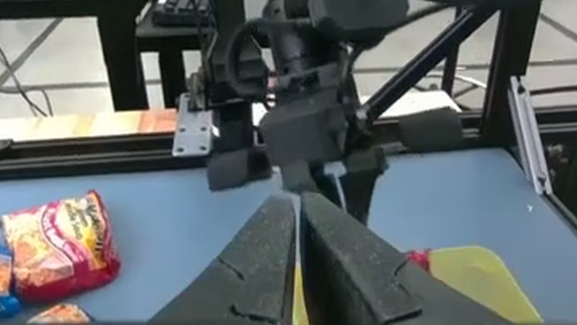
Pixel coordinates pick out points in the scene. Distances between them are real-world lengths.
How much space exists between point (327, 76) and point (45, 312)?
0.330 meters

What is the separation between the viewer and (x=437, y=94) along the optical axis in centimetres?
86.7

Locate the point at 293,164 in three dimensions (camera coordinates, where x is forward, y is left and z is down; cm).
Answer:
(34.4, -0.2, 0.1)

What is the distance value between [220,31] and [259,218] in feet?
1.776

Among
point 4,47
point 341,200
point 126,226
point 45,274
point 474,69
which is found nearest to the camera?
point 341,200

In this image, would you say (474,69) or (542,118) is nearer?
(542,118)

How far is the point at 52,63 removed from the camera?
124.03 inches

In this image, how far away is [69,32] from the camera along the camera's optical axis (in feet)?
11.725

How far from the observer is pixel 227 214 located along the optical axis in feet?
2.017

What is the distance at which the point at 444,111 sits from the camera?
346mm

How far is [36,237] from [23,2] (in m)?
0.640

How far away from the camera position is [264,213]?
0.093 meters

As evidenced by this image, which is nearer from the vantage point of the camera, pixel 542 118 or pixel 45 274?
pixel 45 274

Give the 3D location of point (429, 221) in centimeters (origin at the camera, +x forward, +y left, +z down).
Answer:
(60.5, -15.7, 6.5)

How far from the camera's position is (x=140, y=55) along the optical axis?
111.2cm

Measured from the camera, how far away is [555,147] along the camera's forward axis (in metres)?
0.744

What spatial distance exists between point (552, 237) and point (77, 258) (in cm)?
49.4
